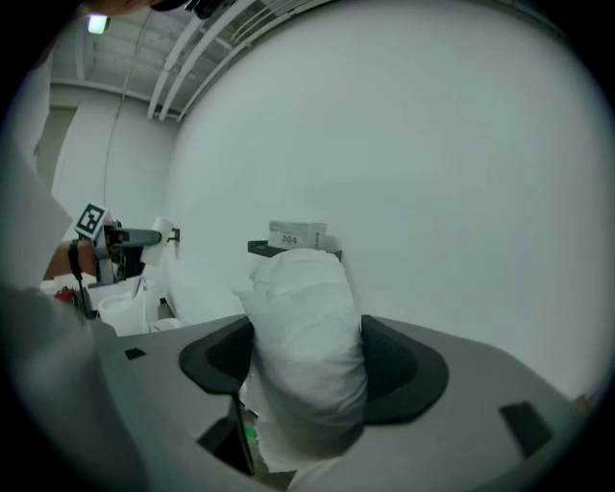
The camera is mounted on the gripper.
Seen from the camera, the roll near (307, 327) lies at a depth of 6.9 cm.
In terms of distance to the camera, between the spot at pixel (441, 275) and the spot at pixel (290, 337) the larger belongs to the spot at pixel (441, 275).
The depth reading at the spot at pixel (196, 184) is 66.0 cm.
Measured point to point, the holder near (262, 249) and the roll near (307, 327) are 20.8 cm apart.
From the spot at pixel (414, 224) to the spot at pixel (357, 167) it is 14.7 cm.
